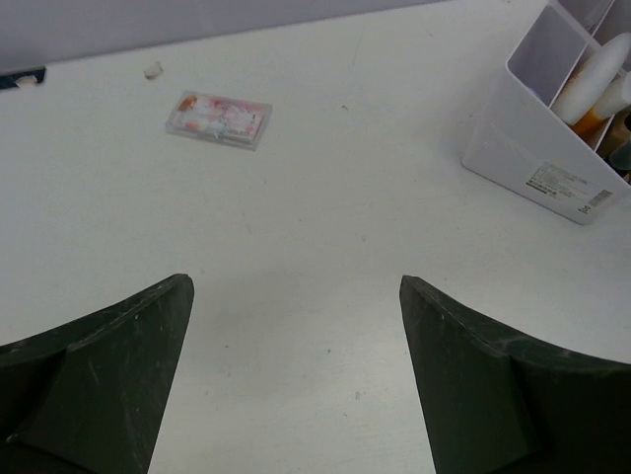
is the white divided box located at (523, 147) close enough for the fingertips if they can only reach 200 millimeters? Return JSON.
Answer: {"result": false}
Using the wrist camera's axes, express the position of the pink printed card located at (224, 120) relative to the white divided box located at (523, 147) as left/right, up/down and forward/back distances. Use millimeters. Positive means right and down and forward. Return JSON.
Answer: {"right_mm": -302, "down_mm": -59, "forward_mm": 112}
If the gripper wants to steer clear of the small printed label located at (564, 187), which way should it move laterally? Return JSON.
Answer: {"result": "left"}
